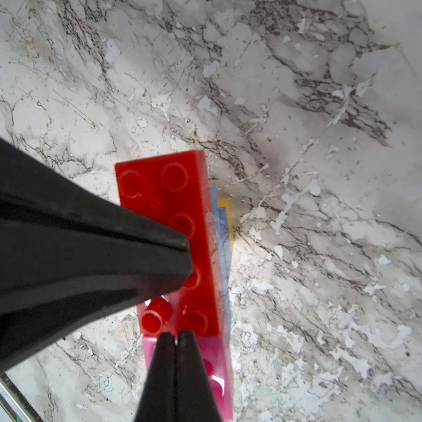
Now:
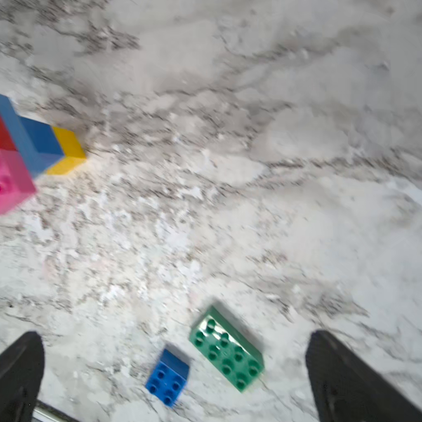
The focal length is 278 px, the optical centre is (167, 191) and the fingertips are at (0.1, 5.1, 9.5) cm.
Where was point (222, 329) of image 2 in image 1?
out of view
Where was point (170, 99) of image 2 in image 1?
[391, 236]
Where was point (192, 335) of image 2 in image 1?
out of view
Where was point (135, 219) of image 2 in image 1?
[260, 345]
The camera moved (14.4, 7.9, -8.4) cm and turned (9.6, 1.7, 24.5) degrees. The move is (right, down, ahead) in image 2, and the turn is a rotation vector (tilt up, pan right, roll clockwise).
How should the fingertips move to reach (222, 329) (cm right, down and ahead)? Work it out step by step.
Match in image 1: out of view, so can't triangulate
Depth by eye: about 24.6 cm
Right of the camera: about 4.9 cm
Down from the camera: about 11.4 cm
Offset = (right, down, depth) - fingertips = (4.9, 11.4, 24.6) - (0.1, 5.1, 9.5) = (4.8, 6.3, 15.1) cm
Would closing now pinch that exact spot? no
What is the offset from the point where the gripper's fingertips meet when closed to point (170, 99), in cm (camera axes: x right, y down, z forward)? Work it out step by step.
Match in image 1: (391, 236)
Lens distortion: small
Corrected for the turn = (391, 236) rotated by (-9.6, -1.7, -24.5) degrees = (389, 186)
Shift in x = 389 - 170 = 219 px
Pixels from centre = 389 - 167 = 222 px
Depth = (focal length * move right - pixels from centre * move ahead) / shift = (278 * 14.4 - 222 * (-8.4)) / 219 = (4003.2 - (-1864.8)) / 219 = 5868 / 219 = 26.8 cm
Right of the camera: about 0.2 cm
Down from the camera: about -8.3 cm
Offset = (right, down, depth) - fingertips = (0.2, -8.3, 26.8) - (0.1, 5.1, 9.5) = (0.1, -13.4, 17.3) cm
Would closing now pinch that exact spot? no
